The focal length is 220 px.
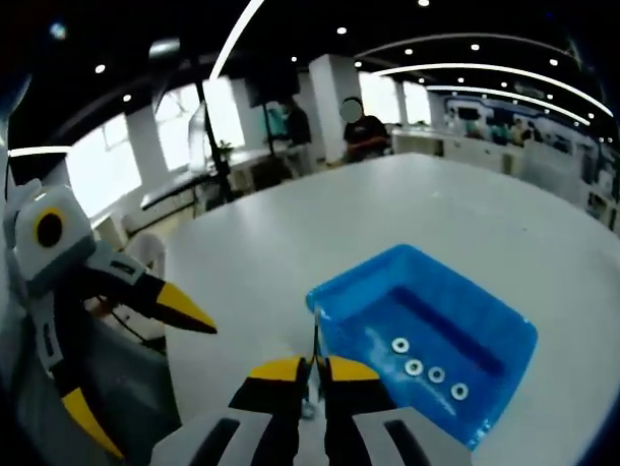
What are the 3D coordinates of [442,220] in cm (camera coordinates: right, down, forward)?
(24.9, -2.9, 35.0)

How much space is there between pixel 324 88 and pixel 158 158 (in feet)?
10.278

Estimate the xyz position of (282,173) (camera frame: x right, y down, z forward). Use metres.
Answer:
(-0.288, -0.618, 2.158)

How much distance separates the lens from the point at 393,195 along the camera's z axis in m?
0.485

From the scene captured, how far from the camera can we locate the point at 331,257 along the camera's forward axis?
30.3 centimetres

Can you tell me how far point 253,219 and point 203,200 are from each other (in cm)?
163.8

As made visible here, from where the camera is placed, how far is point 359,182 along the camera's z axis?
0.608m

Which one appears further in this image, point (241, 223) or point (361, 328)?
point (241, 223)

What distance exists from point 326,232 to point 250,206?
0.293m

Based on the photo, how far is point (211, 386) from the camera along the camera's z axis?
5.80 inches

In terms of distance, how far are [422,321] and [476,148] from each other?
2.509 m

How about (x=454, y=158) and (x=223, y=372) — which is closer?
(x=223, y=372)

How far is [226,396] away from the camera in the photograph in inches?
5.44

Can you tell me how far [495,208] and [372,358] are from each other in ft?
1.544

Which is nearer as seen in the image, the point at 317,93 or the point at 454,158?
the point at 454,158

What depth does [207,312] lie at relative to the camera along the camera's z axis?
0.238 meters

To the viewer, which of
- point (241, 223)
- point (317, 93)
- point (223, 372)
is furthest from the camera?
point (317, 93)

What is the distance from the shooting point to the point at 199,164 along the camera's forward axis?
2.125 ft

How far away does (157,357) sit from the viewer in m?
0.174

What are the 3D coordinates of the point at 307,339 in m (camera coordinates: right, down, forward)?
(-0.003, 0.102, 0.189)

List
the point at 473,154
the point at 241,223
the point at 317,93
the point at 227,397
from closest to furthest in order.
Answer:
1. the point at 227,397
2. the point at 241,223
3. the point at 473,154
4. the point at 317,93

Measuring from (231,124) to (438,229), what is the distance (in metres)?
3.980

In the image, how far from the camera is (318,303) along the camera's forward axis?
170mm
